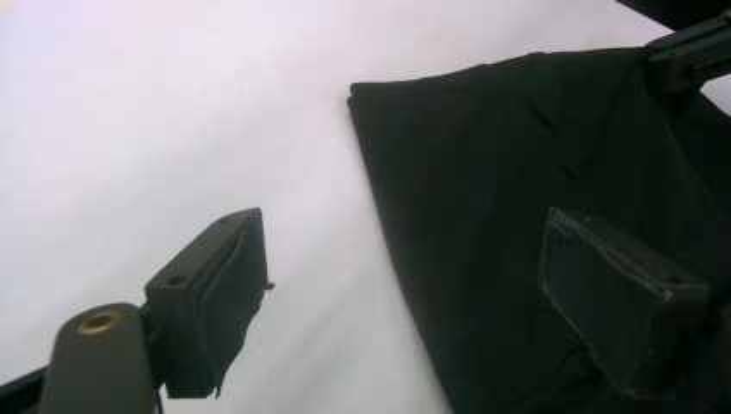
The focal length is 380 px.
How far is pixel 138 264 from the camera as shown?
0.164m

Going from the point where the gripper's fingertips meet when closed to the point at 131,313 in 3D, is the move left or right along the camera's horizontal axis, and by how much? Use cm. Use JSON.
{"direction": "left", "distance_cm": 5.1}

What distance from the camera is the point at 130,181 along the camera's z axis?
0.606 feet

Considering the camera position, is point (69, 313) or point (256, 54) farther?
point (256, 54)

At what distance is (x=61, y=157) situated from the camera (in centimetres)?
18.5

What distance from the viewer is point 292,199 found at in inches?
7.70

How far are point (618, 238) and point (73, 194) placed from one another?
8.50 inches

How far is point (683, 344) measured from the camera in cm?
6.2

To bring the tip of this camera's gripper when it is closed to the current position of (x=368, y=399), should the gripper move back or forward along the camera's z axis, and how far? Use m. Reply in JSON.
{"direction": "forward", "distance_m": 0.039}

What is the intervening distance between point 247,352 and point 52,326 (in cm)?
7.6

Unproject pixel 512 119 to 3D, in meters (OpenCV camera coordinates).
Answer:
(0.092, -0.055, 0.233)

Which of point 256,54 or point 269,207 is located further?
point 256,54

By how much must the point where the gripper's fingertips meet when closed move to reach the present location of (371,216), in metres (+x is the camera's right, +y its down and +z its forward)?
(-0.007, -0.003, 0.085)

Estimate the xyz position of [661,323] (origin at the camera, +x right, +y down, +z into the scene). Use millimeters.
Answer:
(49, 19, 61)

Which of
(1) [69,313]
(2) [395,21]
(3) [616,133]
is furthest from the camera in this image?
(2) [395,21]

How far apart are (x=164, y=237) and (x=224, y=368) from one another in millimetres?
117

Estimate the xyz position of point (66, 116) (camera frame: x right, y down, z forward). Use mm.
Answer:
(-160, -49, 198)

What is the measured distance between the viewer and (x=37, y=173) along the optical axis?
17.9 centimetres

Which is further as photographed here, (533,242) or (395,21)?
(395,21)

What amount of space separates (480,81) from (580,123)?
0.068 m

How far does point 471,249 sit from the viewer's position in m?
0.189

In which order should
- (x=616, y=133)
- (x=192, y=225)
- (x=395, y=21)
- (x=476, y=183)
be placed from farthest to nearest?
(x=395, y=21) > (x=616, y=133) > (x=476, y=183) > (x=192, y=225)

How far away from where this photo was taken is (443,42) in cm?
29.2

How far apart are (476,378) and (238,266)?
127 mm

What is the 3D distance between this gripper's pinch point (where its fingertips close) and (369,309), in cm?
7.1

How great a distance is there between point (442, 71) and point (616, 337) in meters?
0.237

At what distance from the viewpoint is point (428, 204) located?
0.199 metres
